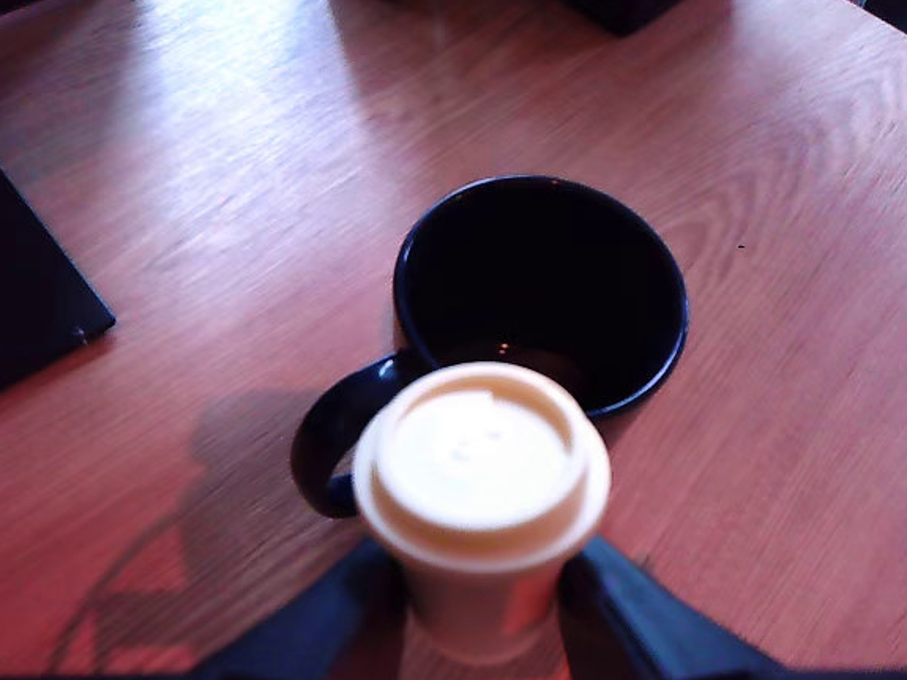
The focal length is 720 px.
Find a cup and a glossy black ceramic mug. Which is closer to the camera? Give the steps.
Cup: pixel (481, 469), depth ~ 9.0 cm
Glossy black ceramic mug: pixel (533, 272), depth ~ 24.6 cm
Compare the depths: 9.0 < 24.6
Closer: cup
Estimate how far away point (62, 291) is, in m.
0.28
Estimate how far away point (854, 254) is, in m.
0.34
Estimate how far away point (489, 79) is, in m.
0.38
